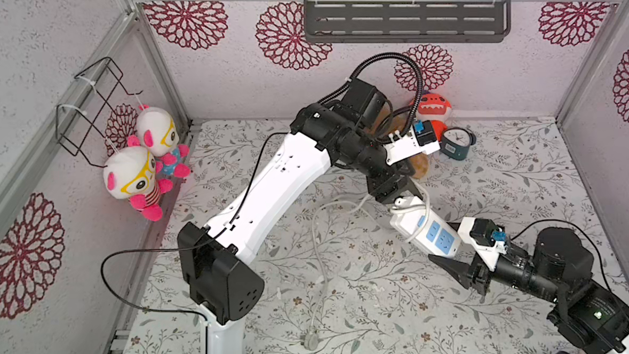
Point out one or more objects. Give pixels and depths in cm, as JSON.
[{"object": "white plush red striped shirt", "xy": [129, 173], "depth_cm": 86.2}, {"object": "white plush blue dotted shirt", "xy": [158, 131], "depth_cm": 94.9}, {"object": "black wire basket", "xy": [80, 119], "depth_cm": 76.4}]
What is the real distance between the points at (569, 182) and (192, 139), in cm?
110.6
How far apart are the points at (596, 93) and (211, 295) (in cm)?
112.6
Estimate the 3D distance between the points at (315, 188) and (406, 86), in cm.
41.9
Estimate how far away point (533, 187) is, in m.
1.08
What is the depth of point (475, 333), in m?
0.84
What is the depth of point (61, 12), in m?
0.76
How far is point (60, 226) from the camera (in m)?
0.76
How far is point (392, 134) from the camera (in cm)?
64.7
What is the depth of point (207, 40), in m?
1.06
